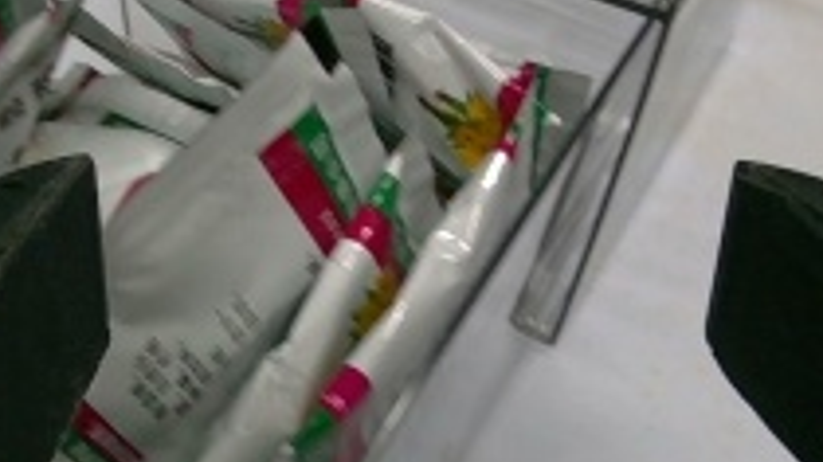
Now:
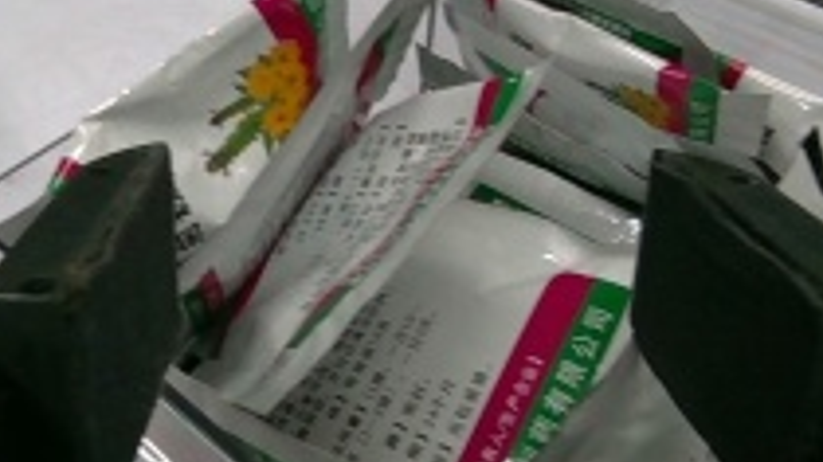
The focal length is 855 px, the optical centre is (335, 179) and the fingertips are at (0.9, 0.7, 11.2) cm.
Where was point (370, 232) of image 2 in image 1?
out of view
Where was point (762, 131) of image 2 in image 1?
[375, 46]
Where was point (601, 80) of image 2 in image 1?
[246, 16]
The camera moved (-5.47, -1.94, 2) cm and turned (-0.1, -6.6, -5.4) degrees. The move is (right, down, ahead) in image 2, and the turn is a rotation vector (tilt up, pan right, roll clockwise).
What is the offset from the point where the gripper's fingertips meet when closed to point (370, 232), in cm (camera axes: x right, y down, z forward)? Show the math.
Match in image 1: out of view, so can't triangulate
Depth by eye ≈ 14.4 cm
Right of the camera = (x - centre x) · depth / focal length = (370 - 335) · 14.4 / 855 = 0.6 cm
Down from the camera = (y - centre y) · depth / focal length = (232 - 179) · 14.4 / 855 = 0.9 cm
Offset = (right, down, depth) - fingertips = (0.6, 0.9, 14.4) - (0.9, 0.7, 11.2) = (-0.3, 0.2, 3.2) cm
Between the fingers? no
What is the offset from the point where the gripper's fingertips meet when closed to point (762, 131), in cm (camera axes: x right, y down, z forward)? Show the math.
Match in image 1: (375, 46)
Lens distortion: small
With the camera's turn undone = (375, 46) rotated by (0.1, 6.6, 5.4) degrees = (487, 52)
Shift in x = 487 - 762 = -275 px
Pixels from centre = 487 - 335 = 152 px
Depth = (focal length · move right - pixels from centre · move ahead) / shift = (855 · (-5.47) - 152 · 2) / (-275) = (-4676.85 - 304) / (-275) = -4980.85 / (-275) = 18.1 cm
Right of the camera = (x - centre x) · depth / focal length = (762 - 335) · 18.1 / 855 = 9.0 cm
Down from the camera = (y - centre y) · depth / focal length = (131 - 179) · 18.1 / 855 = -1.0 cm
Offset = (right, down, depth) - fingertips = (9.0, -1.0, 18.1) - (0.9, 0.7, 11.2) = (8.1, -1.7, 6.9) cm
Between the fingers? no
